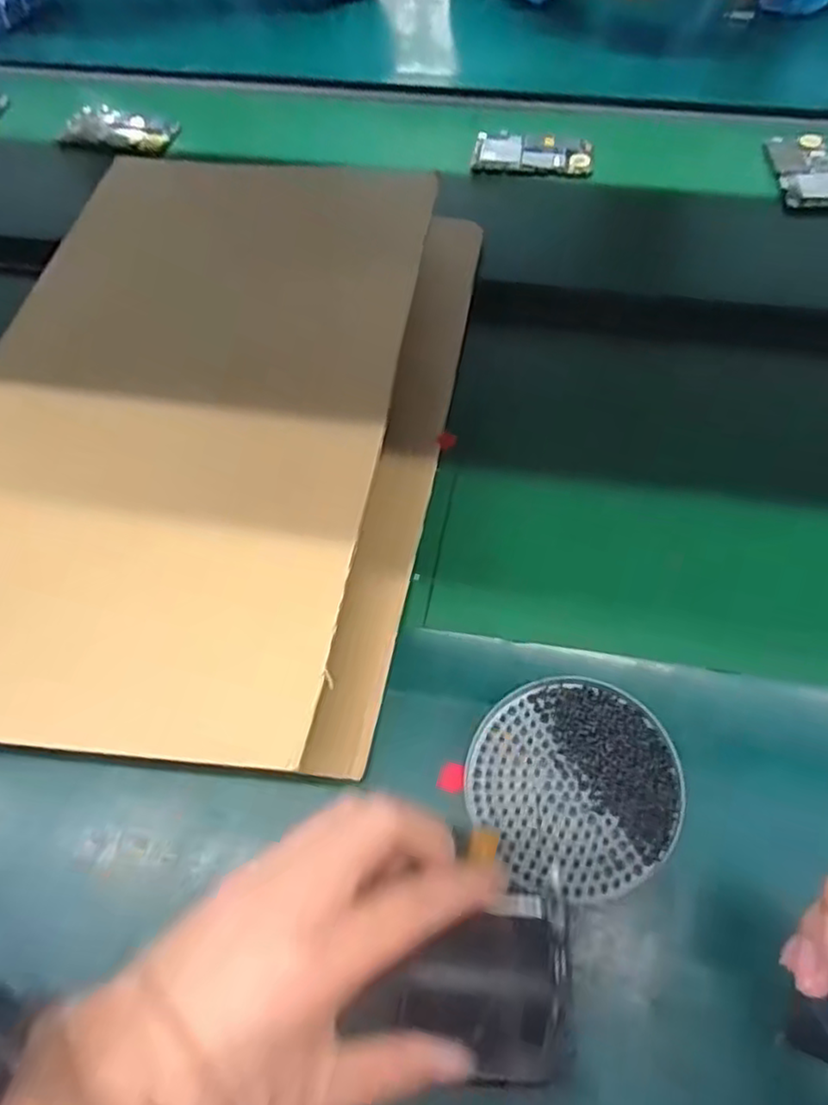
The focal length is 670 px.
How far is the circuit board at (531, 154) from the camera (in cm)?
69.8
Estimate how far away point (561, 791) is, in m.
0.358
